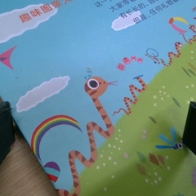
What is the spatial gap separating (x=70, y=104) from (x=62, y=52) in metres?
0.031

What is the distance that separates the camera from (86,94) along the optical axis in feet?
0.303

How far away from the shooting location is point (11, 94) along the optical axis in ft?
0.279

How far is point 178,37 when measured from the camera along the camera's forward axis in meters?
0.120

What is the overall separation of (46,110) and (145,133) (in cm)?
5.1

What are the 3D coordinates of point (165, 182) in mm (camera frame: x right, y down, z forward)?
(31, 40, 86)

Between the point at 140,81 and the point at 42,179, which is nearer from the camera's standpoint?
the point at 42,179

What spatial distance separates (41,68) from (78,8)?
51mm

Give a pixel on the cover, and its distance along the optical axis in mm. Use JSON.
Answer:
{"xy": [136, 49], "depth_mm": 109}

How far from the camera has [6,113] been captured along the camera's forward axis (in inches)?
2.85

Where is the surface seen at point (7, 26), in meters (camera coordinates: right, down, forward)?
(-0.052, -0.041, 0.097)

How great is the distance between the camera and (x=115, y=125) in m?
0.090

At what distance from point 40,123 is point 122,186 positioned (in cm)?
4.7

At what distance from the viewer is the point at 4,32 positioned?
9.6cm

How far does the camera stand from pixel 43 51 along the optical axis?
0.096 metres

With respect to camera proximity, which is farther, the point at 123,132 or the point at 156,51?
the point at 156,51

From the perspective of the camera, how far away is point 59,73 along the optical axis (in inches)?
3.67
